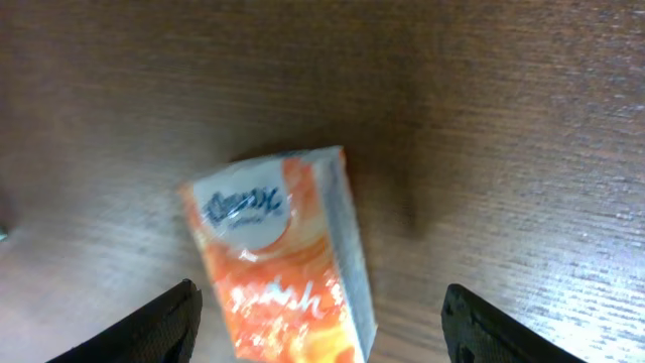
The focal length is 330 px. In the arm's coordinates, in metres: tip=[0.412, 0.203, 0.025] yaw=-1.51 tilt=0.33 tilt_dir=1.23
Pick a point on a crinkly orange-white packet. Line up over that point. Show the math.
Crinkly orange-white packet: pixel (272, 213)
Going straight down, the gripper lands at: (322, 293)
Gap right in the image ≈ -0.015 m
Gap up in the image ≈ 0.024 m
Image right, in the arm's axes = (cos(yaw), sin(yaw)) = (cos(-1.51), sin(-1.51)) = (0.061, -0.998)
Image up, in the arm's axes = (-sin(yaw), cos(yaw)) = (0.998, 0.061)
Move = gap right × image right + gap up × image up = -0.015 × (0.061, -0.998) + 0.024 × (0.998, 0.061) = (0.023, 0.016) m
New position = tip + move = (0.412, 0.203) + (0.023, 0.016) = (0.435, 0.219) m
Length of the move = √(0.023² + 0.016²) = 0.028 m
Lined up before moving (within 0.02 m)? 0.028 ≥ 0.02, so no
